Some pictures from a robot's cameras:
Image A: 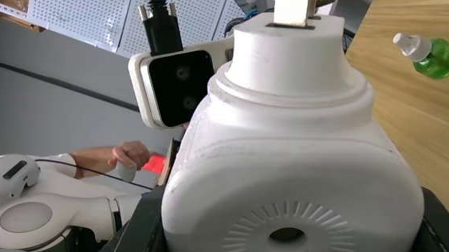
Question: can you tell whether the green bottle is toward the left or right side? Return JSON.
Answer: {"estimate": "right"}

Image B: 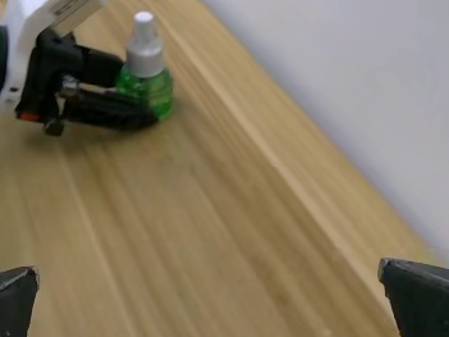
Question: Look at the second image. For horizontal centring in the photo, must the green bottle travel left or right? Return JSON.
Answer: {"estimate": "right"}

